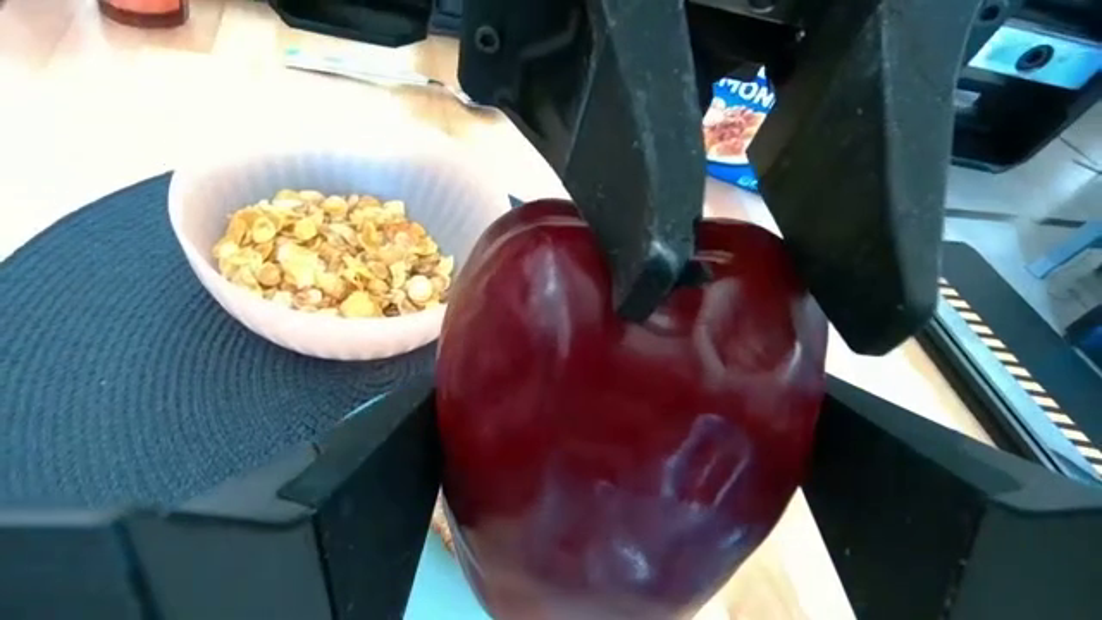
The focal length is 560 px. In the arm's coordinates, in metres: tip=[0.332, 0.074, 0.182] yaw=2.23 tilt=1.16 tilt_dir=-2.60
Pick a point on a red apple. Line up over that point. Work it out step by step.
Red apple: pixel (629, 429)
Where the gripper would land: (602, 399)
Gap right in the image ≈ -0.005 m (measured parallel to the ground, though from here the point appears right of the landing spot)
Gap up in the image ≈ -0.021 m
Image right, in the arm's axes = (cos(yaw), sin(yaw)) = (cos(2.23), sin(2.23)) = (-0.612, 0.790)
Image up, in the arm's axes = (-sin(yaw), cos(yaw)) = (-0.790, -0.612)
Move = gap right × image right + gap up × image up = -0.005 × (-0.612, 0.790) + (-0.021) × (-0.790, -0.612) = (0.020, 0.009) m
New position = tip + move = (0.332, 0.074) + (0.020, 0.009) = (0.352, 0.083) m
Distance to move = √(0.020² + 0.009²) = 0.022 m
Lined up before the move (within 0.02 m)? 0.022 ≥ 0.02, so no
